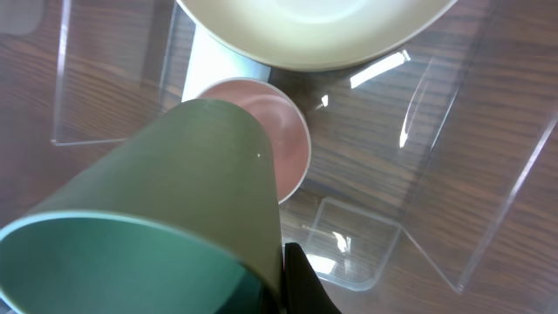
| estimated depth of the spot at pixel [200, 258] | 11.4 cm |
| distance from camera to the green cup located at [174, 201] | 6.6 cm |
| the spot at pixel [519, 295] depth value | 23.7 cm |
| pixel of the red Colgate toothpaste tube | not in this picture |
